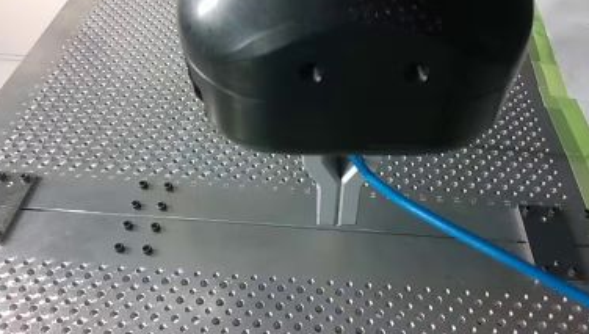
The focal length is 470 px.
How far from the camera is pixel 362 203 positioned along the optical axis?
1.855ft

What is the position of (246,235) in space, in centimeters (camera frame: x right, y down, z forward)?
(-5.3, 7.7, 52.9)

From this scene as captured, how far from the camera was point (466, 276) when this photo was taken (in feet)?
1.631

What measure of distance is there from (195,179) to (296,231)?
0.482 ft

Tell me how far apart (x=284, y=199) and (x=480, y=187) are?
0.242 m

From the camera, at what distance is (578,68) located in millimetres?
762

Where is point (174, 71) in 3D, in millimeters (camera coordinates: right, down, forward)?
(-182, -145, 737)

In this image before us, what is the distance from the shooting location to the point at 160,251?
20.25 inches

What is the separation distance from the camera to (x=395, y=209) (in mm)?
557

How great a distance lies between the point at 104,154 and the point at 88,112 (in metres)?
0.092

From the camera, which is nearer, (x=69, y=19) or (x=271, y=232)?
(x=271, y=232)

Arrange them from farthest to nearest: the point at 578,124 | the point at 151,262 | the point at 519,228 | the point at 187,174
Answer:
the point at 578,124 > the point at 187,174 > the point at 519,228 > the point at 151,262

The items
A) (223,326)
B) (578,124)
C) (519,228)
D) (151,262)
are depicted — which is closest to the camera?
(223,326)

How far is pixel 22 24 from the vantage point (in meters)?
0.829

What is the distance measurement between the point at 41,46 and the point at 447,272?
697 millimetres

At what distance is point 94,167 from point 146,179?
2.79 inches

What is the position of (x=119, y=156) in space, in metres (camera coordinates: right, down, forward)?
(-0.222, -0.014, 0.613)

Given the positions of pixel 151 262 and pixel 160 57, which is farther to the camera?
pixel 160 57

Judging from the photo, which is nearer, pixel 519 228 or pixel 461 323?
pixel 461 323

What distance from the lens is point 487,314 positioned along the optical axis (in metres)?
0.467

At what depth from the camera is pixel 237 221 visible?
543 mm

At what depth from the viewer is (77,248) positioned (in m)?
0.516

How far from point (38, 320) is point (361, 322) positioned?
1.029ft
